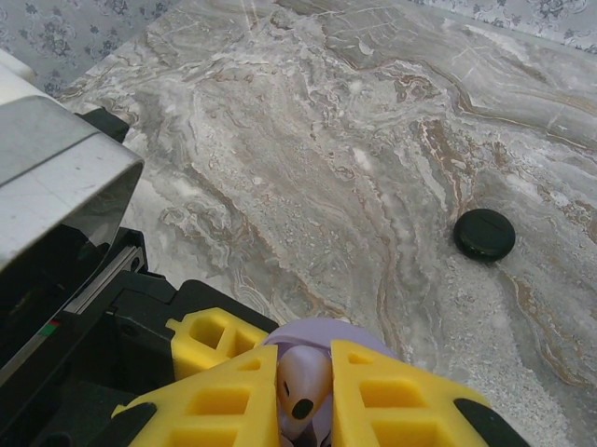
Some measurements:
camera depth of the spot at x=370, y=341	10.6cm.
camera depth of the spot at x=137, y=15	61.0cm.
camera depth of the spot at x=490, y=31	45.4cm.
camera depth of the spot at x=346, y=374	7.3cm.
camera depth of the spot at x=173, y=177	41.5cm.
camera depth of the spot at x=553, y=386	26.5cm.
